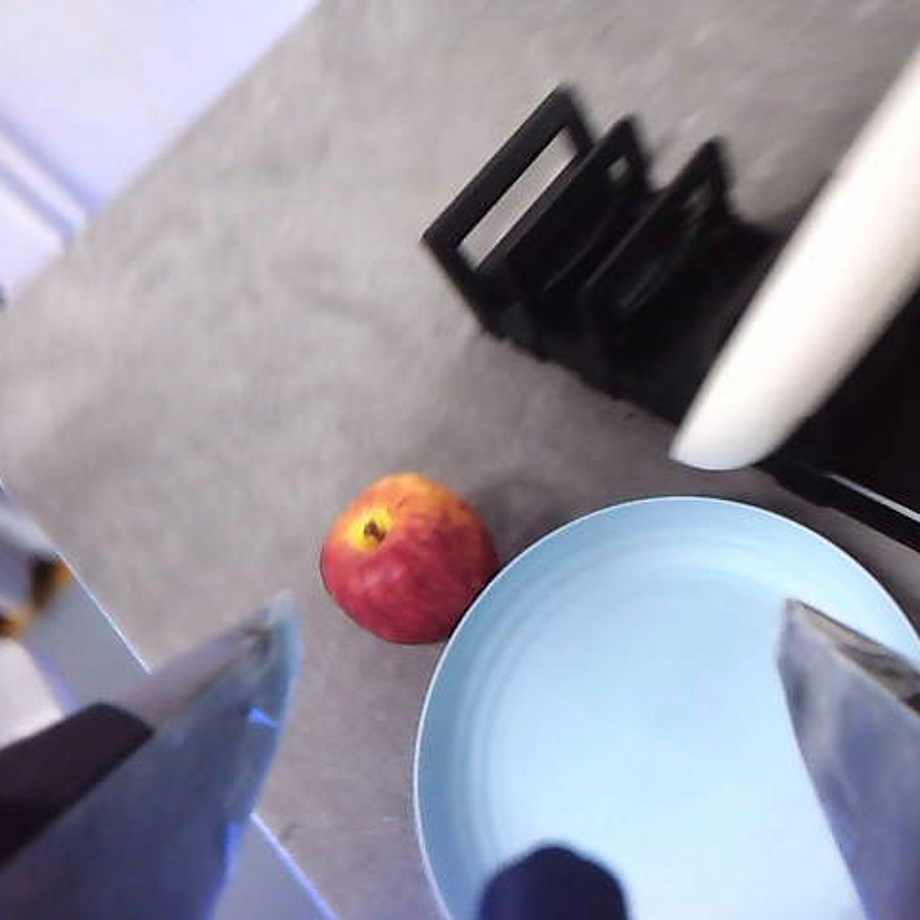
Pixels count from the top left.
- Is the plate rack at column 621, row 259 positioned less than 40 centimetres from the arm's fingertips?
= yes
